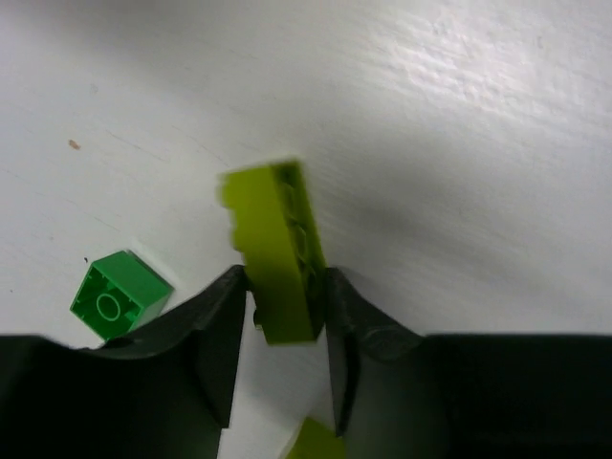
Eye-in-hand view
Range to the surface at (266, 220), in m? 0.126 m
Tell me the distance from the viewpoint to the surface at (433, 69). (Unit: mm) 127 mm
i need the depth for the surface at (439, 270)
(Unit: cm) 14.2 cm
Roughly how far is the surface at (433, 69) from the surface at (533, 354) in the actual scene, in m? 0.117 m
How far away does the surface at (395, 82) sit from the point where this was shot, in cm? 13.1 cm
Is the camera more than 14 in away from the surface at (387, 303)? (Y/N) N
